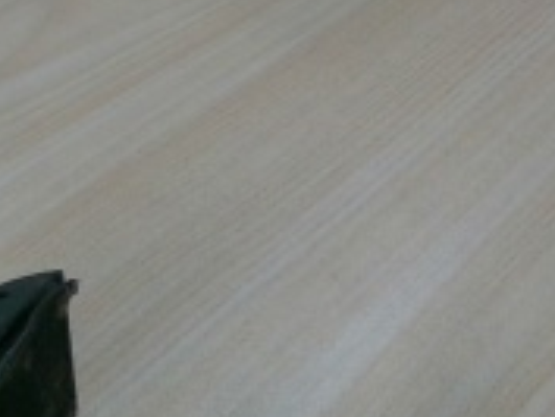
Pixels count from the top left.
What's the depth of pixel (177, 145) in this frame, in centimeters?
18.0 centimeters
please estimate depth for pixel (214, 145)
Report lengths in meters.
0.180 meters
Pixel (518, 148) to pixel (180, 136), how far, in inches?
3.5 inches
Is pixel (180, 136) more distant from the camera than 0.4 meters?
nope
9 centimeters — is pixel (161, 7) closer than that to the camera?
nope
